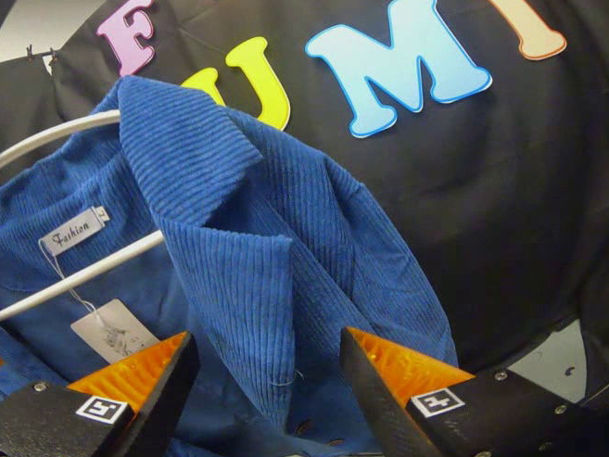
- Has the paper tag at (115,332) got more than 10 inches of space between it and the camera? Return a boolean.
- false
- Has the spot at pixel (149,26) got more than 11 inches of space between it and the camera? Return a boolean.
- true
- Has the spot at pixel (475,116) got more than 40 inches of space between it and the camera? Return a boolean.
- false
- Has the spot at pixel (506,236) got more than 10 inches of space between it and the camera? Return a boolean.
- true
